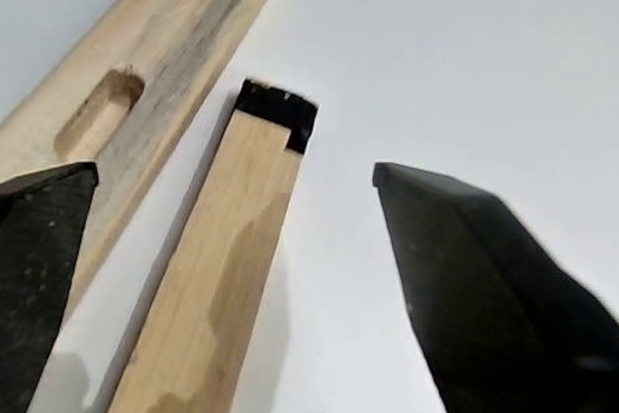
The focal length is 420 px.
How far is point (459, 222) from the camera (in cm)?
6.6
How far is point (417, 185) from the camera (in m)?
0.082
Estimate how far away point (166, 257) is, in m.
0.121
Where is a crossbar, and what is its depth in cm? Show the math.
Location: (226, 264)
Opposite edges: (166, 267), (260, 300)
Span in pixels = √((260 − 166)² + (300 − 267)²) = 100 px
Real span ≈ 2.6 cm
Depth = focal length × real span / span in pixels = 420 × 2.6 / 100 = 10.9 cm
